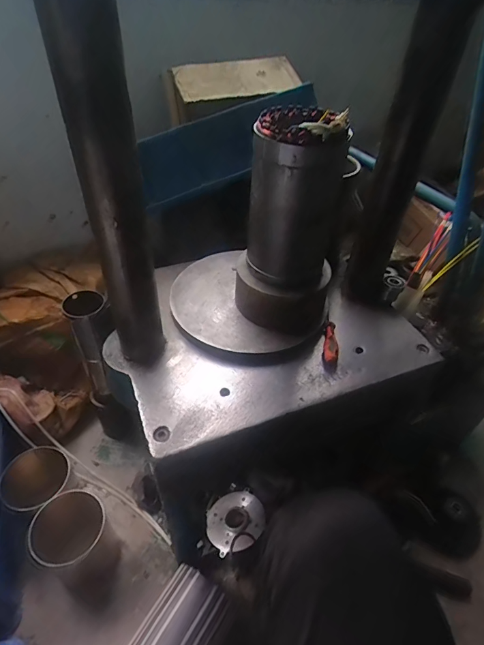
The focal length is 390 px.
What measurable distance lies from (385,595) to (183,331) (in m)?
0.415

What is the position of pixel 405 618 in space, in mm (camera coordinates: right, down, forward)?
(160, 289, 381)

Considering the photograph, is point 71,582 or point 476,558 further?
point 476,558

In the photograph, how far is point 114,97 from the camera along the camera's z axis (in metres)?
0.362

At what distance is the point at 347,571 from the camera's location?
0.399 meters

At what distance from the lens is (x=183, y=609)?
0.623 m

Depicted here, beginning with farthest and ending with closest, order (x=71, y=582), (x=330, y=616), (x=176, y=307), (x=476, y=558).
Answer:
1. (x=476, y=558)
2. (x=71, y=582)
3. (x=176, y=307)
4. (x=330, y=616)

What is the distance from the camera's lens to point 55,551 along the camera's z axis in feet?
2.139

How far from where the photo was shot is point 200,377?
22.20 inches

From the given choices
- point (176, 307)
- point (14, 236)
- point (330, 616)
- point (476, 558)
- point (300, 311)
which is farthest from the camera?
point (14, 236)

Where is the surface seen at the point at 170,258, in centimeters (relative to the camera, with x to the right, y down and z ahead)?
(-18.6, -16.7, 102.0)

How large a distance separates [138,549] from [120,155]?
761 millimetres

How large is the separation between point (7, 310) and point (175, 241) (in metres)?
0.419

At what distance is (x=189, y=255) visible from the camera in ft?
3.126

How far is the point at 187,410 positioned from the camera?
1.715ft

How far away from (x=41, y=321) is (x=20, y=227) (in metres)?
0.281

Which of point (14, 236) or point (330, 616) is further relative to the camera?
point (14, 236)

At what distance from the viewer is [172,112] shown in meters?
0.818

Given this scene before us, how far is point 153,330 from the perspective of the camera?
564 mm

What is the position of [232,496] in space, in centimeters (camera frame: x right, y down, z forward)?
(-2.2, 37.9, 85.1)

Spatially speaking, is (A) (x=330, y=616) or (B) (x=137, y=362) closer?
(A) (x=330, y=616)

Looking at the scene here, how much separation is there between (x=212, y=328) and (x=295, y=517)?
0.292 metres

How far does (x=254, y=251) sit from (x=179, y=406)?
0.242 meters
